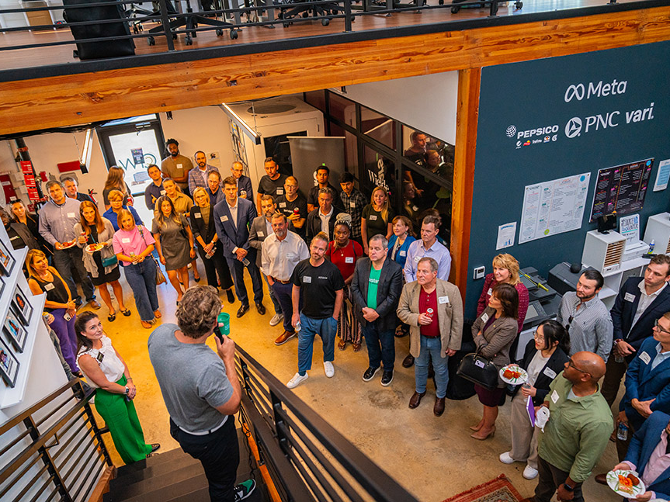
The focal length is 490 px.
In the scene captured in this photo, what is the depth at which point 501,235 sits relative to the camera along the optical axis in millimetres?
5220

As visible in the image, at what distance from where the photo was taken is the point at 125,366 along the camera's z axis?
13.5 feet

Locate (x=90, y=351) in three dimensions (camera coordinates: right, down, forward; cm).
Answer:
(-189, 78, 379)

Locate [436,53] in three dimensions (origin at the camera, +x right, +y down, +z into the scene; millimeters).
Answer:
(895, -1742, 4309)

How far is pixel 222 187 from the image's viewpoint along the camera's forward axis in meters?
6.61

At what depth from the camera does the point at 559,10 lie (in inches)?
177

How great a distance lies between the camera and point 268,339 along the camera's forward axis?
20.0 feet

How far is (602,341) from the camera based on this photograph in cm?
406

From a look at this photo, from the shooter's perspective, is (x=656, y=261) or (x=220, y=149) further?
(x=220, y=149)

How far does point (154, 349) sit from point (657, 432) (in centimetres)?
311

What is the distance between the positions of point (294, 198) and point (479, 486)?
13.3 ft

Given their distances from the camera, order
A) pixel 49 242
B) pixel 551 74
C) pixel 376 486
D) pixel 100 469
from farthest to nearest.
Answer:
pixel 49 242 > pixel 551 74 > pixel 100 469 > pixel 376 486

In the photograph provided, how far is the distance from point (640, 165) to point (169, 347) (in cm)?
548

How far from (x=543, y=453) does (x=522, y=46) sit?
352cm

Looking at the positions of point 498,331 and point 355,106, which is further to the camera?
point 355,106

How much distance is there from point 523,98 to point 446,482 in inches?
141

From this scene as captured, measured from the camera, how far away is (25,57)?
4.41 metres

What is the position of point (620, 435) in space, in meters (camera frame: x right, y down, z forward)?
(2.35, 1.52, 4.03)

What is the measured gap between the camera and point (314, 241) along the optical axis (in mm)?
4790

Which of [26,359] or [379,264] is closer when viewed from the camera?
[26,359]

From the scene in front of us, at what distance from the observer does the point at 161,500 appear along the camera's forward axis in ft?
10.8

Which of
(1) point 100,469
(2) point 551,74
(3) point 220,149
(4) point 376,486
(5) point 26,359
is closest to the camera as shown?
(4) point 376,486

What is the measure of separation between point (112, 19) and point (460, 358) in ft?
13.5
